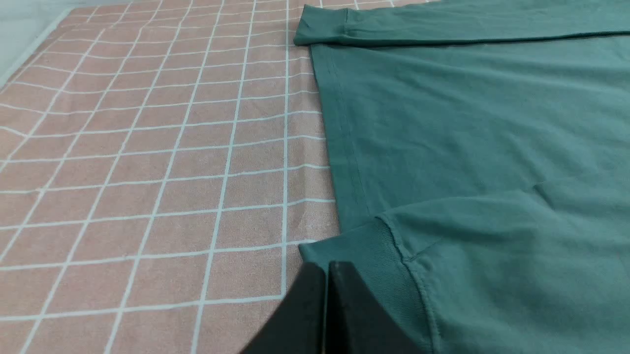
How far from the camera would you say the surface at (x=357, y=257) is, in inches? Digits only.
11.0
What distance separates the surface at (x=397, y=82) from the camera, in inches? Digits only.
17.2
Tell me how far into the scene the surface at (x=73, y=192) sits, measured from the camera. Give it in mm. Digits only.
347
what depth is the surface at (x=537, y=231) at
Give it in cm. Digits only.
28.5
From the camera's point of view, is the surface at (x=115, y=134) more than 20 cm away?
Yes
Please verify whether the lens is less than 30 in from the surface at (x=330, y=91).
Yes
